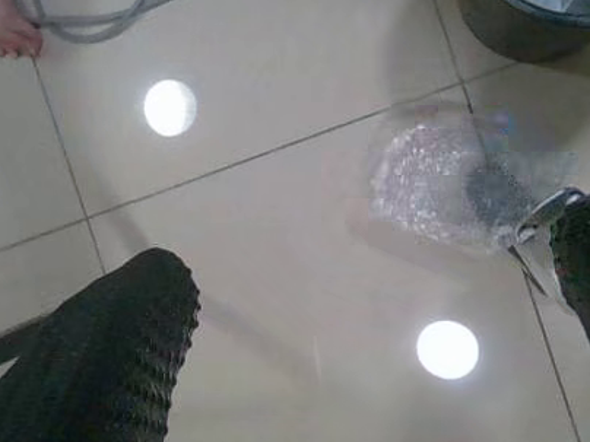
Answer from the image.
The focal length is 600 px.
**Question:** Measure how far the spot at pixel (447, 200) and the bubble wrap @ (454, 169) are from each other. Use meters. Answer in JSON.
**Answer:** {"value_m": 0.039}

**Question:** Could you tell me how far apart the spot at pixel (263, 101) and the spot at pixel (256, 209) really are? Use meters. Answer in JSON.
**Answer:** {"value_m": 0.141}

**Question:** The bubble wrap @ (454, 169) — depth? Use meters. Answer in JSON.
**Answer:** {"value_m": 0.722}

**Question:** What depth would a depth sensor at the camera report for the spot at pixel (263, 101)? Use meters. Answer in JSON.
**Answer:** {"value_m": 0.771}

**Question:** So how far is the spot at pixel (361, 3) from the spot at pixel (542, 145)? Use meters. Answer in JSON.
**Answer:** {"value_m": 0.283}

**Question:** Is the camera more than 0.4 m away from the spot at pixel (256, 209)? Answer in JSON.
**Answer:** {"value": true}

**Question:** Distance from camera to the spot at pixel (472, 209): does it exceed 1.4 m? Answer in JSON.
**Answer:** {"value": false}

